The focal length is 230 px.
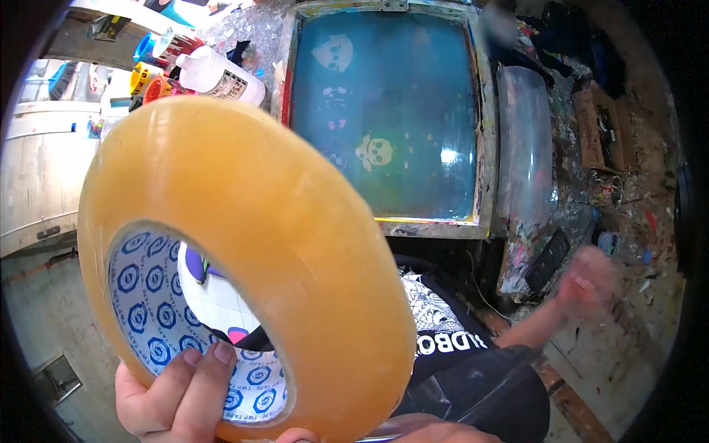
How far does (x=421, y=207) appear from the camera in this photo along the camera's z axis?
442mm

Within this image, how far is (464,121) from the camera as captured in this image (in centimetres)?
38.9

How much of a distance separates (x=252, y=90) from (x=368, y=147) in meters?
0.280

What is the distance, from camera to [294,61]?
0.407 meters

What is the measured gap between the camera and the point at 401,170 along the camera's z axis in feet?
1.426

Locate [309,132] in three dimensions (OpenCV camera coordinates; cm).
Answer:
(-7.9, -18.4, 45.1)

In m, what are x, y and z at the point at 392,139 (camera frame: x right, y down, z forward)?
(0.091, -0.161, 0.425)

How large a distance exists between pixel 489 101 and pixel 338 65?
0.326m

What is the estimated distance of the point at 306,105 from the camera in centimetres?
43.7

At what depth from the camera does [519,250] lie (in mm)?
403

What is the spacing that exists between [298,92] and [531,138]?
1.736 feet

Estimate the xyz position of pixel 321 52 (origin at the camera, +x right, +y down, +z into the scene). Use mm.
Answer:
(-55, -377, 406)

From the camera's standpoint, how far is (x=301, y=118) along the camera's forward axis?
17.49 inches

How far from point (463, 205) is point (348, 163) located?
0.254 metres

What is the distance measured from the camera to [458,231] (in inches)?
15.76

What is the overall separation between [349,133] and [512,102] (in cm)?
36.8

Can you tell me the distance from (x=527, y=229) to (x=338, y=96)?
0.512m

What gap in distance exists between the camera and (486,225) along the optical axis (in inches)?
15.36
